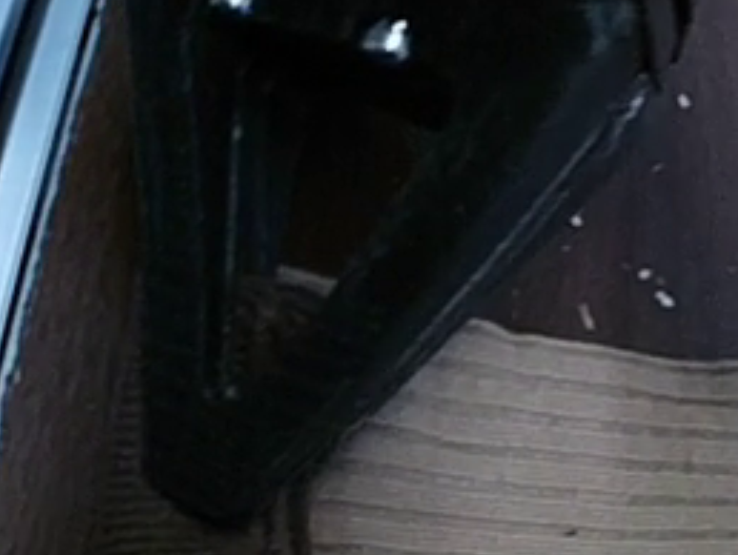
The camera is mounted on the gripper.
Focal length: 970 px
The distance from the camera to pixel (x=473, y=516) is 15 centimetres.
Taking depth into account, pixel (x=639, y=376) and pixel (x=215, y=296) are 9 centimetres apart.
Relative to the camera, pixel (x=121, y=379) sits at a depth of 14 centimetres.
